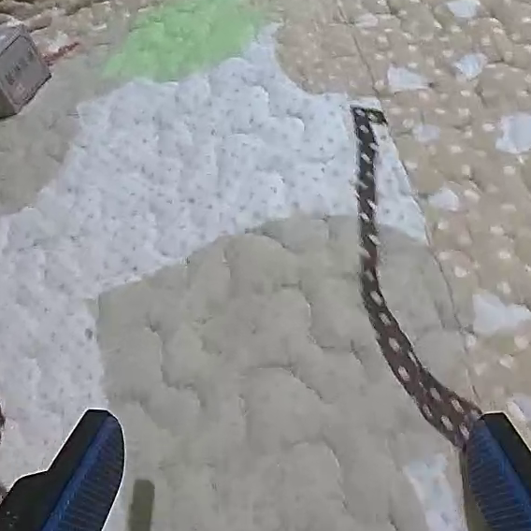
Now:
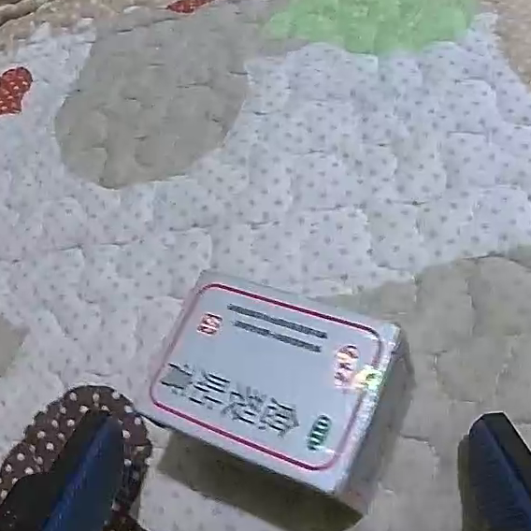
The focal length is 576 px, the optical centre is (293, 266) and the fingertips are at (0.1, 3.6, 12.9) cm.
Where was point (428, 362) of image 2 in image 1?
[193, 325]
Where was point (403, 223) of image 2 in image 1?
[180, 218]
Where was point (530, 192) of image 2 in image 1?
[284, 173]
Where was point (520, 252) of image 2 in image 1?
[269, 226]
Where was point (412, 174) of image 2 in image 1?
[191, 175]
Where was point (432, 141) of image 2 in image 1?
[210, 145]
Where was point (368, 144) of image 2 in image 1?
[161, 157]
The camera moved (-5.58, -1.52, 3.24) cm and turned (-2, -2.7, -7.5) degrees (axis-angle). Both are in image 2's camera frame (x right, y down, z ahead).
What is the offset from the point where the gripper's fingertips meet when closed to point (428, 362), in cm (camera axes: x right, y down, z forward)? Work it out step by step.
Match in image 1: (193, 325)
Lens distortion: small
With the camera's turn undone = (193, 325) rotated by (2, 2.7, 7.5) degrees = (215, 293)
Shift in x = 215 - 428 = -213 px
Pixels from centre = 215 - 293 = -78 px
Depth = (focal length · move right - pixels from centre · move ahead) / shift = (576 · (-5.58) - (-78) · 3.24) / (-213) = (-3214.08 - (-252.72)) / (-213) = -2961.36 / (-213) = 13.9 cm
Right of the camera ≈ 3.4 cm
Down from the camera ≈ 2.4 cm
From the fingertips = (right, down, depth) - fingertips = (3.4, 2.4, 13.9) - (0.1, 3.6, 12.9) = (3.3, -1.2, 1.0) cm
Is that point where the fingertips would close? maybe
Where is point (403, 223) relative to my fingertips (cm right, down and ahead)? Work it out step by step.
Match in image 1: (180, 218)
Lens distortion: small
With the camera's turn undone = (180, 218) rotated by (2, 2.7, 7.5) degrees = (216, 186)
Shift in x = 216 - 403 = -187 px
Pixels from centre = 216 - 293 = -77 px
Depth = (focal length · move right - pixels from centre · move ahead) / shift = (576 · (-5.58) - (-77) · 3.24) / (-187) = (-3214.08 - (-249.48)) / (-187) = -2964.6 / (-187) = 15.9 cm
Right of the camera = (x - centre x) · depth / focal length = (403 - 293) · 15.9 / 576 = 3.0 cm
Down from the camera = (y - centre y) · depth / focal length = (223 - 266) · 15.9 / 576 = -1.2 cm
From the fingertips = (right, down, depth) - fingertips = (3.0, -1.2, 15.9) - (0.1, 3.6, 12.9) = (2.9, -4.8, 3.0) cm
Is that point where the fingertips would close? no
